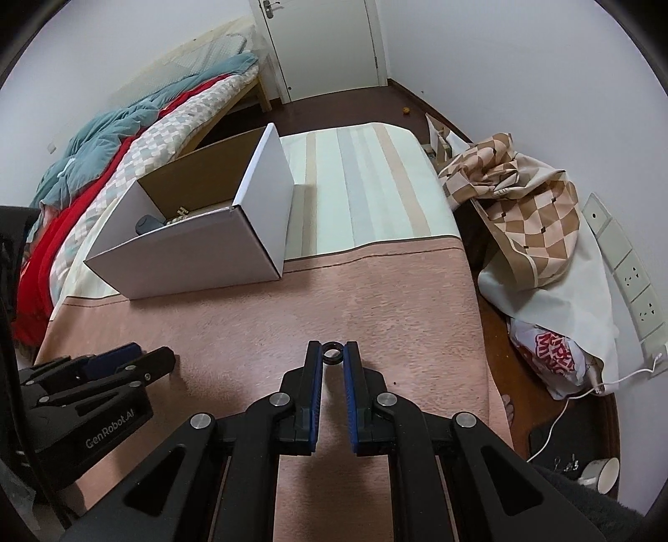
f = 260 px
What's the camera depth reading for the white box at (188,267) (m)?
Approximately 0.164 metres.
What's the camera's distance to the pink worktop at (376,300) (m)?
Approximately 0.159 metres.
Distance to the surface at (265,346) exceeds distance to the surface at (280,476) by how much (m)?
Approximately 0.046 metres.
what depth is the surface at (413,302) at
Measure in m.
Approximately 0.154 metres.
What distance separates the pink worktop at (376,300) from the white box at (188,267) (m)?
Approximately 0.133 metres.
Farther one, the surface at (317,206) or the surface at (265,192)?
The surface at (317,206).
